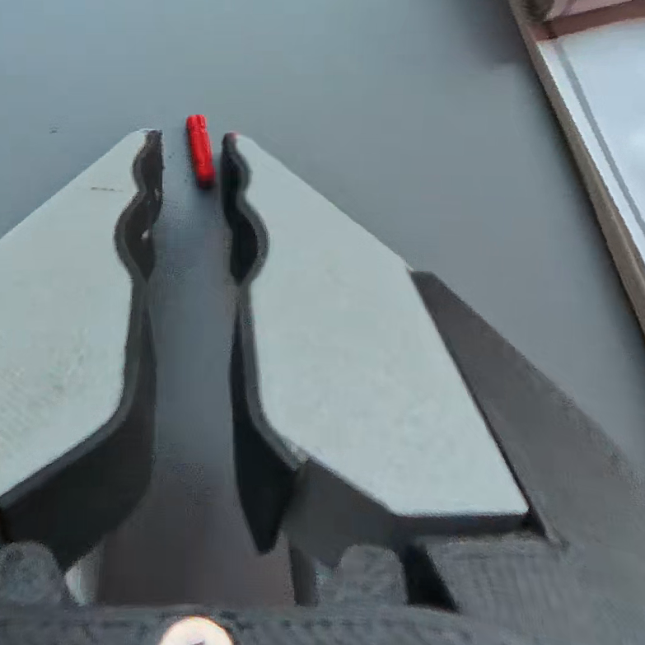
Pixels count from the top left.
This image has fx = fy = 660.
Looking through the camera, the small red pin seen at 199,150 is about 0.143m away.
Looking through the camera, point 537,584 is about 0.069m away.
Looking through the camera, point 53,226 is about 0.097m away.
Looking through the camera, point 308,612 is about 0.059m away.
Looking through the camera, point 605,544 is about 0.073m away.
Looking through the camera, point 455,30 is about 0.167m away.
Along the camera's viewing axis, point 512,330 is 0.170m out.
